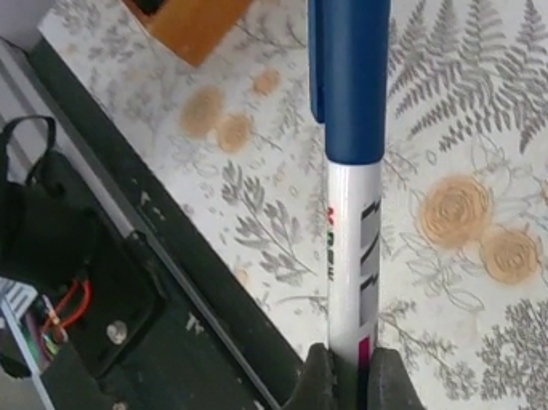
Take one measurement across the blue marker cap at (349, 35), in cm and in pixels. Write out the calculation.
Real size ≈ 1.3 cm
Edges: (310, 35), (388, 35)
Size in pixels = 388 − 310 = 78 px
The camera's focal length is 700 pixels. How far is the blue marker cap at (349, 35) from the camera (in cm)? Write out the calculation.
Distance = focal length × real size ÷ size in pixels = 700 × 1.3 ÷ 78 = 11.7 cm
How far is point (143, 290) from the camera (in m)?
0.443
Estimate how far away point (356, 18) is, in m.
0.114
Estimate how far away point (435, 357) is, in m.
0.339
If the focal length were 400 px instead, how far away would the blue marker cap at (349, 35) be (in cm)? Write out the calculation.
Distance = focal length × real size ÷ size in pixels = 400 × 1.3 ÷ 78 = 6.7 cm
